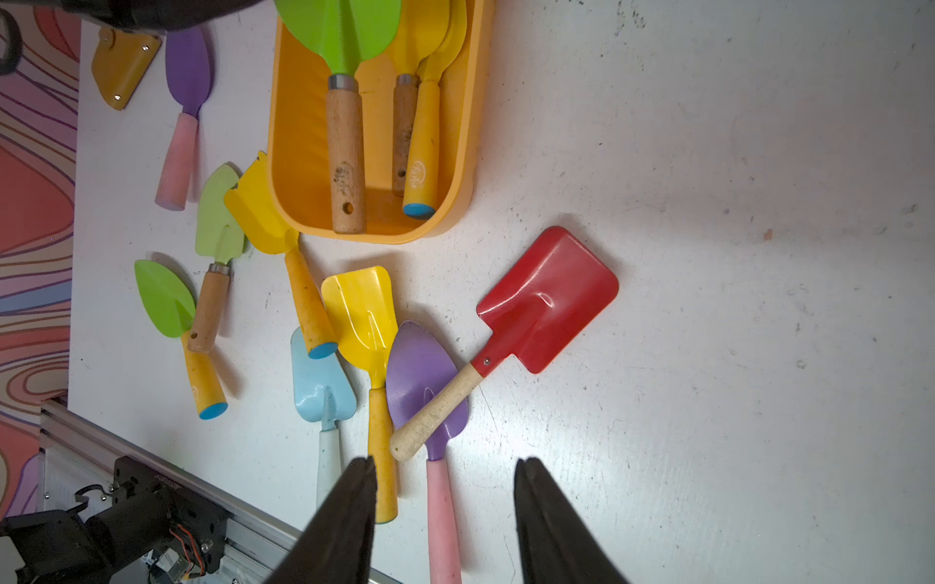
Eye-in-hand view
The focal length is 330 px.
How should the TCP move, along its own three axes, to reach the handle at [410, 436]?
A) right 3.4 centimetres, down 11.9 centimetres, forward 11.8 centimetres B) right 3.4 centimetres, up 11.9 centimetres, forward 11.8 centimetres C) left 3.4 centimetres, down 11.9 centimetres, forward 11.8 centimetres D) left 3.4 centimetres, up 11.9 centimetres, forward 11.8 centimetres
C)

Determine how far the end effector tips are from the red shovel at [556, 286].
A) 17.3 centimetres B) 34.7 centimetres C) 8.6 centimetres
A)

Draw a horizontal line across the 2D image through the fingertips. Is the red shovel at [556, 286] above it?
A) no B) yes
B)

